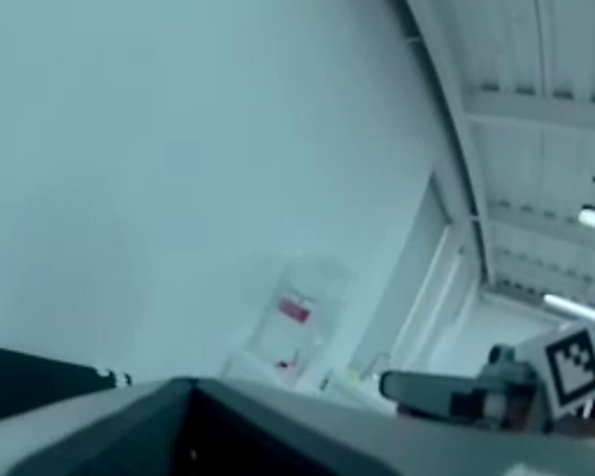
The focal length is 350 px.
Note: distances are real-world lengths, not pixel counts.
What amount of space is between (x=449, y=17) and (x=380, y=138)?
3.065 ft

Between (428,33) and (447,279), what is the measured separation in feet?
11.957

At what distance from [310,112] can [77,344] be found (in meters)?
1.424

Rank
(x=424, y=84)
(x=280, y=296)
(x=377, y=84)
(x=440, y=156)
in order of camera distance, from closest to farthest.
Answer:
(x=280, y=296) → (x=377, y=84) → (x=424, y=84) → (x=440, y=156)

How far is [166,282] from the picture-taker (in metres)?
1.261

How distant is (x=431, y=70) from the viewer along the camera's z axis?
2661 mm

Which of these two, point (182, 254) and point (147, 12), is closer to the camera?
point (147, 12)

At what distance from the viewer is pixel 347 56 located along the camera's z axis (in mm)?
1786

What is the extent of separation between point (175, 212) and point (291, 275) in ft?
2.406

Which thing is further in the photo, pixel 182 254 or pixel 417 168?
pixel 417 168

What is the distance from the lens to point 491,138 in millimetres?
3212

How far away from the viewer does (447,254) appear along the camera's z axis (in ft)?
15.680

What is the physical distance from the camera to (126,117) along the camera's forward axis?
38.35 inches

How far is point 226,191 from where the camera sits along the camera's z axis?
138.2 cm

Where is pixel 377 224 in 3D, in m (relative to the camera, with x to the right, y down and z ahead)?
(0.543, -0.091, 2.482)

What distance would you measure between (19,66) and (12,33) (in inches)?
3.72

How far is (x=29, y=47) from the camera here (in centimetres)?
68.1

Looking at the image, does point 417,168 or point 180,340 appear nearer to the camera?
point 180,340

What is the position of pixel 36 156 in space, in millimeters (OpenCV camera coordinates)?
(-722, -231, 785)

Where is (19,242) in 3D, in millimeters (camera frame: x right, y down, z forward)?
(-792, 26, 806)

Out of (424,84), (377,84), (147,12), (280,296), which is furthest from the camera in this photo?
(424,84)

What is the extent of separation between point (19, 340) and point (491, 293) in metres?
7.339

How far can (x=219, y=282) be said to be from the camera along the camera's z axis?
148.0 cm
